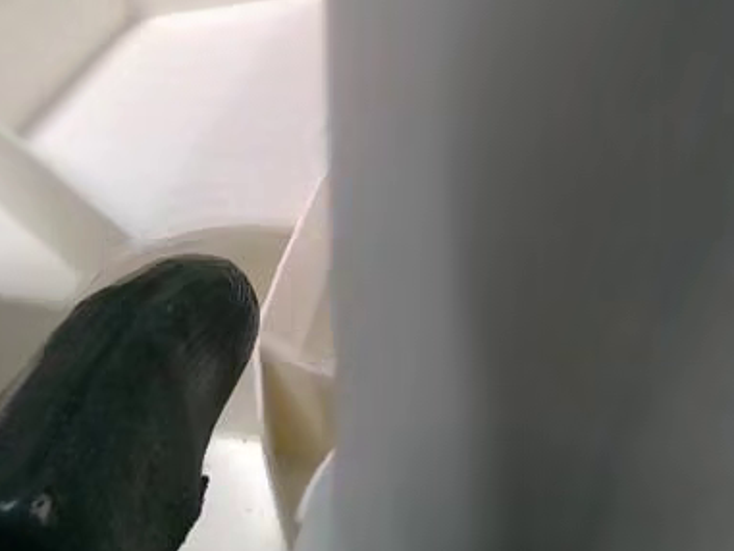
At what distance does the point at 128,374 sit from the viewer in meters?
0.071

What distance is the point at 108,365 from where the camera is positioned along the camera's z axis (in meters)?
0.070

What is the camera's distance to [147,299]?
8.0 cm

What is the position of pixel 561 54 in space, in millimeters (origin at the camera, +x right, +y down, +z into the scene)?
(10, -12, 41)

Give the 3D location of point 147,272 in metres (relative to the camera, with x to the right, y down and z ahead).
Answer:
(-0.024, 0.000, 0.089)

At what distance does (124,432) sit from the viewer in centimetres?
6.8

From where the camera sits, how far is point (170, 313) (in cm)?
7.9

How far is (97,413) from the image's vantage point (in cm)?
6.6

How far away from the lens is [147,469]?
70mm

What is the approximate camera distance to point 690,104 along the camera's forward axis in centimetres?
3.8

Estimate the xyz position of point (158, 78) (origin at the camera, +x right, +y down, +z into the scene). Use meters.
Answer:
(-0.068, -0.064, 0.253)

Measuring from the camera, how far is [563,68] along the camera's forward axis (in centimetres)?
4.1
